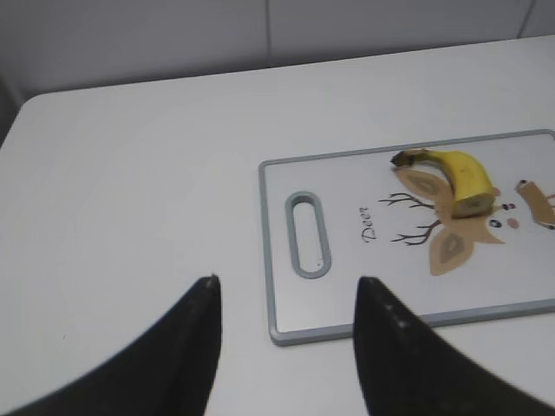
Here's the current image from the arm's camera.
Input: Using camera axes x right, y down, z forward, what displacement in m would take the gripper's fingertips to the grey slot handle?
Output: (0.020, -0.029, 0.365)
